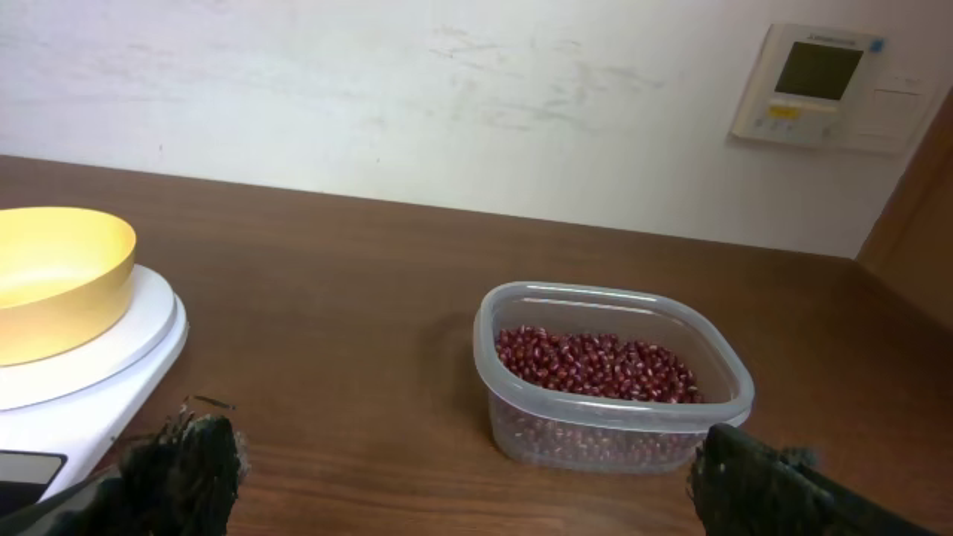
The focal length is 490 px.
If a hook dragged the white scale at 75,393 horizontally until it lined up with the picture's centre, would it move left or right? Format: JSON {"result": "right"}
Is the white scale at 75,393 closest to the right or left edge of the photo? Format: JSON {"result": "left"}
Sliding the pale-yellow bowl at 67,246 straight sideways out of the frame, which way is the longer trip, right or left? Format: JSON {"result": "right"}
